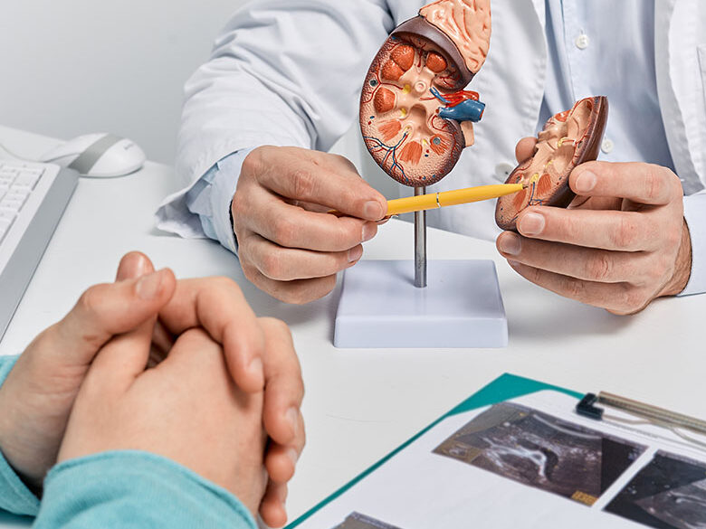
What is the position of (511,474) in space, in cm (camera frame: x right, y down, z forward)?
(11, 15, 59)

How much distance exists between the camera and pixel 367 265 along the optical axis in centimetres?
94

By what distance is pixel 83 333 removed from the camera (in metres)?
0.48

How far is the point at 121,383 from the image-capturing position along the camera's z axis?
0.47 m

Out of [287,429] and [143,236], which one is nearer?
[287,429]

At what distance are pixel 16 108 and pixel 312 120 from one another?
1.14 meters

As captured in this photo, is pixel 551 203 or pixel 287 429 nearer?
pixel 287 429

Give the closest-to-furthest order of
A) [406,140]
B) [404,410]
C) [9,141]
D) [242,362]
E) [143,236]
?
1. [242,362]
2. [404,410]
3. [406,140]
4. [143,236]
5. [9,141]

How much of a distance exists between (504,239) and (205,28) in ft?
5.19

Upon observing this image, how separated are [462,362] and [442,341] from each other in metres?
0.04

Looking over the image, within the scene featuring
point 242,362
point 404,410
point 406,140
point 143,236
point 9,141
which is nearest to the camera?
point 242,362

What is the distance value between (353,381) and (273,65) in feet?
2.29

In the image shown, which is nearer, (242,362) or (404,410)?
(242,362)

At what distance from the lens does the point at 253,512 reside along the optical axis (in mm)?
501

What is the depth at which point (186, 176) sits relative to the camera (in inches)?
44.4

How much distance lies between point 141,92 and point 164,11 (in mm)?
222

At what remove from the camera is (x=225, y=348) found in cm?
49

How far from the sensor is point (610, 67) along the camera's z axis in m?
1.24

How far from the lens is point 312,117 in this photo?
1.31 m

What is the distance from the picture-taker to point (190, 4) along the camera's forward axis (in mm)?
2132

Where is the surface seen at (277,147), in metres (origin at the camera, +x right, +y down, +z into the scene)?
(-0.08, -0.13, 0.90)

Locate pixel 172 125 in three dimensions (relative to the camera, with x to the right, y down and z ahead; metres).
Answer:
(-0.50, -0.38, 2.30)

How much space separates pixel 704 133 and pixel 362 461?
2.67ft
